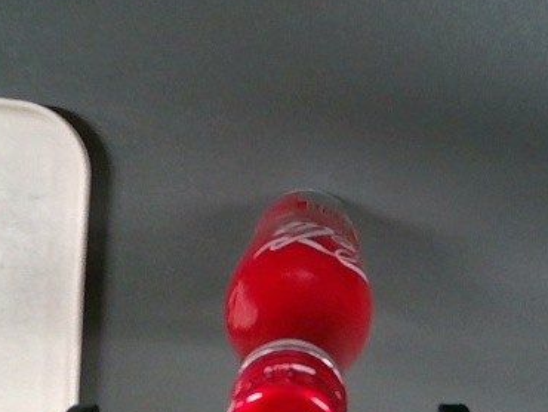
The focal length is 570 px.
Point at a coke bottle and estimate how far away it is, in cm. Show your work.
Location: (299, 292)
Edge pixels: (230, 337), (365, 337)
Span in the image = 365 - 230 = 135 px
Real span ≈ 4.2 cm
Distance = focal length * real span / span in the image = 570 * 4.2 / 135 = 17.7 cm
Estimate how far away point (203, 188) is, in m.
0.299
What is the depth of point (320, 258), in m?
0.179
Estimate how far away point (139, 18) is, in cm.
28.2
